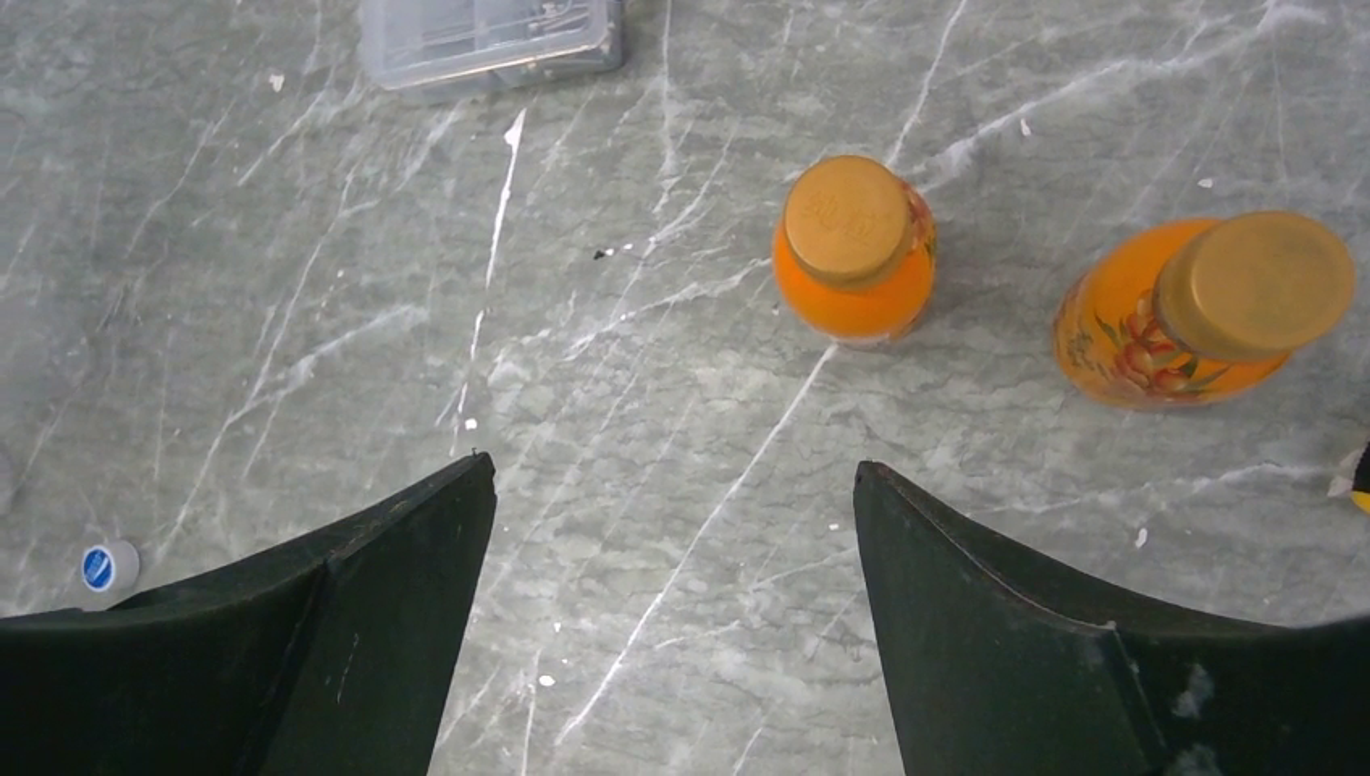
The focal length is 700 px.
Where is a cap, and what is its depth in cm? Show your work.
Position in the image: (1257, 282)
Endpoints: (1223, 221), (1288, 351)
Size in pixels = √((1288 - 1223)² + (351 - 221)²) = 145 px
Actual size ≈ 3.9 cm
Distance = focal length · actual size / size in pixels = 700 · 3.9 / 145 = 18.8 cm
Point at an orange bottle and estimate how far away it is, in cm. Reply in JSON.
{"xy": [1191, 314], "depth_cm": 19.4}
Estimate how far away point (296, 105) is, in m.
0.433
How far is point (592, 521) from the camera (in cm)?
36.5
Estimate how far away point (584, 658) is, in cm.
36.2
